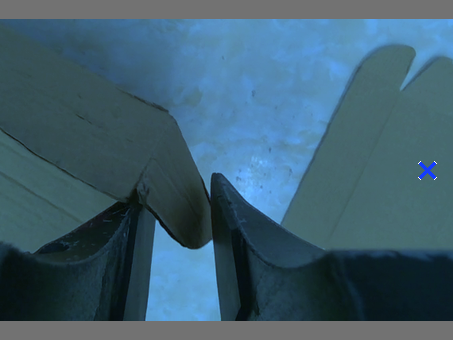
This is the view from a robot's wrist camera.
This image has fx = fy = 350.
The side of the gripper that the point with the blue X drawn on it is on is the right.
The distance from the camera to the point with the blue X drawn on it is 34 cm.
